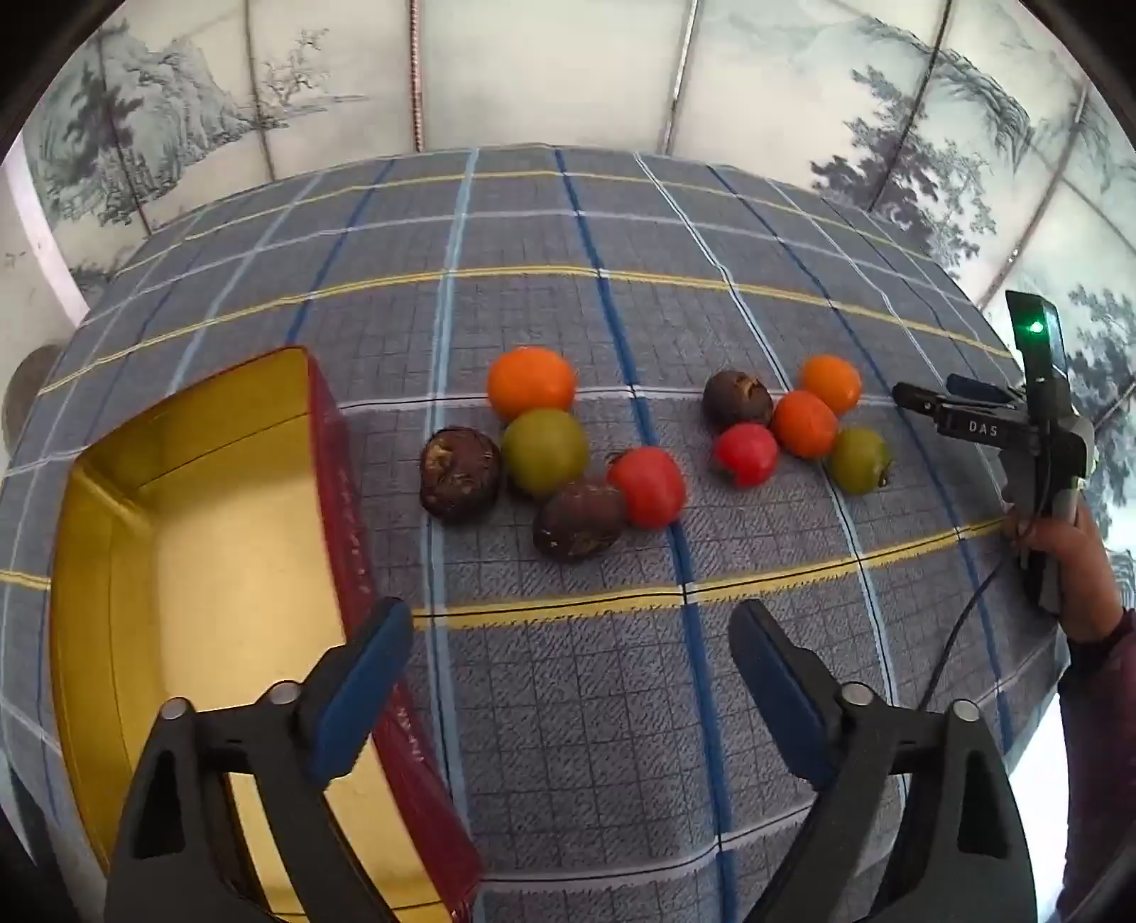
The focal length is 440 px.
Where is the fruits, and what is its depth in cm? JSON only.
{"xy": [544, 441], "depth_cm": 17.4}
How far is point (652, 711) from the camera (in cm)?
14.7
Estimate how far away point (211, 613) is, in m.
0.141
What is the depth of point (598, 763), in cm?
13.5
